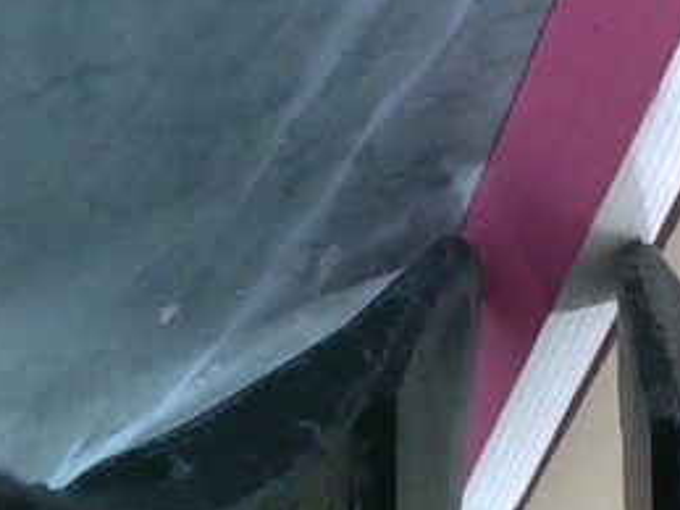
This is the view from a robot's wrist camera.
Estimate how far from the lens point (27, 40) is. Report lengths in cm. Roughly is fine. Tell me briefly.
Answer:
The camera is 10 cm from point (27, 40).
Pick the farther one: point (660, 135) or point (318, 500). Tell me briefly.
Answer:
The more distant is point (660, 135).
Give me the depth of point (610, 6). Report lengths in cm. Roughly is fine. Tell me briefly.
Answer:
Point (610, 6) sits about 13 cm away.
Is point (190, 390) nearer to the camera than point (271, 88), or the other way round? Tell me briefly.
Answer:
The nearer one is point (271, 88).
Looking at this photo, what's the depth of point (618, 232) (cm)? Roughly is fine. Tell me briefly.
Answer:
14 cm or so.
